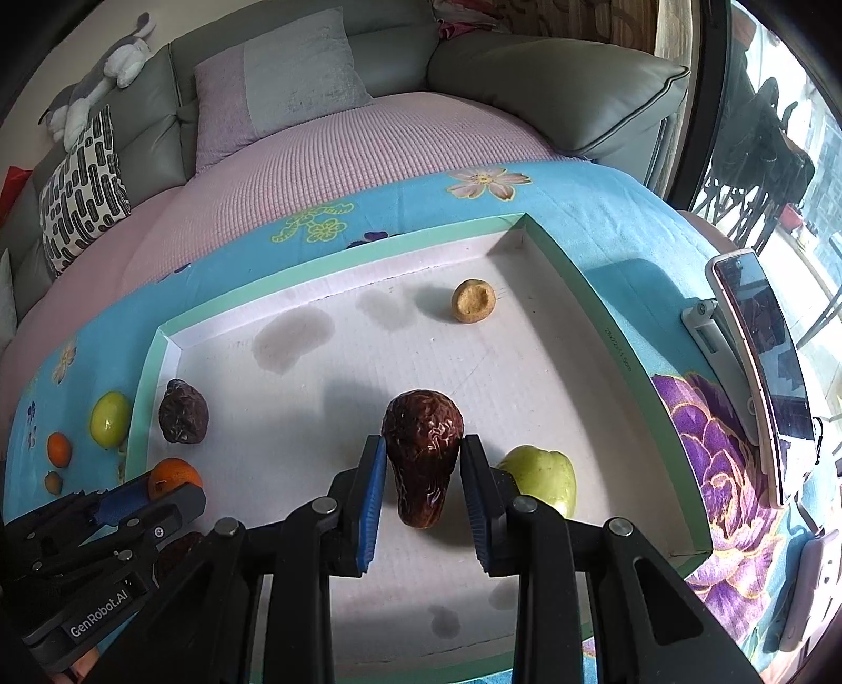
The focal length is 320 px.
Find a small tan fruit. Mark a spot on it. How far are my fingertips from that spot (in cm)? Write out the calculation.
Where the fingertips would meet: at (422, 450), depth ≈ 12.9 cm
Small tan fruit: at (474, 300), depth ≈ 17.6 cm
Forward = object depth − fingertip depth = 17.6 − 12.9 = 4.7 cm
Right of the fingertips ≈ 3.0 cm
Down from the fingertips ≈ -7.1 cm
Straight-line distance = √(forward² + right² + down²) = √(4.7² + 3.0² + (-7.1)²) = 9.0 cm
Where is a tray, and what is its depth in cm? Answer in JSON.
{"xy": [296, 359], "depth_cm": 19.1}
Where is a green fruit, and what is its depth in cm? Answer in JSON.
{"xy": [545, 476], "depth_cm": 10.4}
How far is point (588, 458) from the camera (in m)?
0.14
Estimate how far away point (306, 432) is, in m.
0.17
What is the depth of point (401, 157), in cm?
33.7
